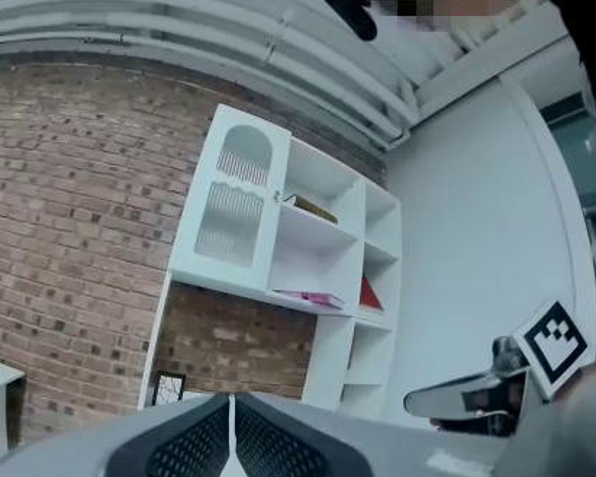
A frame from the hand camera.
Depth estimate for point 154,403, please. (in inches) Point 154,403 sits about 21 in away.
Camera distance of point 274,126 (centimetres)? Close to 86 cm.
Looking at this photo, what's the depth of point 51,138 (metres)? Close to 0.61 m.
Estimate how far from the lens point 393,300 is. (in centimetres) 103 cm.
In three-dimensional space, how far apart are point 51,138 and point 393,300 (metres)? About 1.83 m apart.
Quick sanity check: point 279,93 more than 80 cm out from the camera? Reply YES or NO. YES
